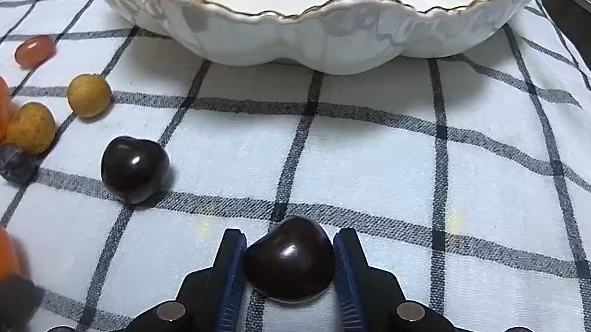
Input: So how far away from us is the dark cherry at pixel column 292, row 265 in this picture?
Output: 10.8 cm
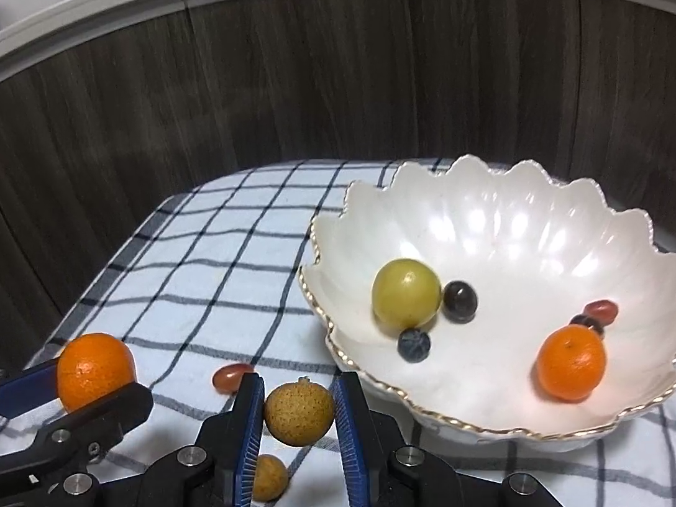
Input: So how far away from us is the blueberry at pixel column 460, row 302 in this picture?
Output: 24.6 cm
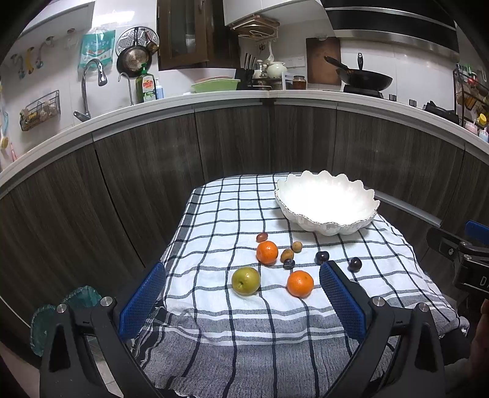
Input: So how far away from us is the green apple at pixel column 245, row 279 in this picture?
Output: 28.0 cm
